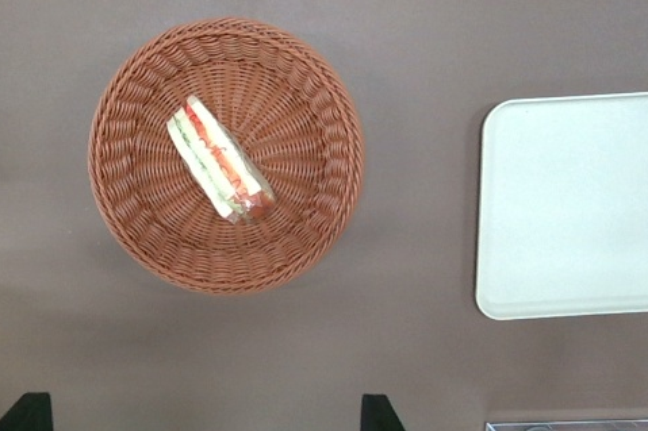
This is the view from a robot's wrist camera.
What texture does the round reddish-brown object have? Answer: It has a woven, wicker-like texture with strips radiating out from the centre.
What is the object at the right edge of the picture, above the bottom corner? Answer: A pale rectangular tray
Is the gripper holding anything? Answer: No, it's empty.
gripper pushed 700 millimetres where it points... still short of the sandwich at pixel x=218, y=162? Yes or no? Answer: No.
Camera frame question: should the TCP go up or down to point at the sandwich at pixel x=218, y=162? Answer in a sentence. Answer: To line up on the sandwich at pixel x=218, y=162, the camera view shows the gripper should go up.
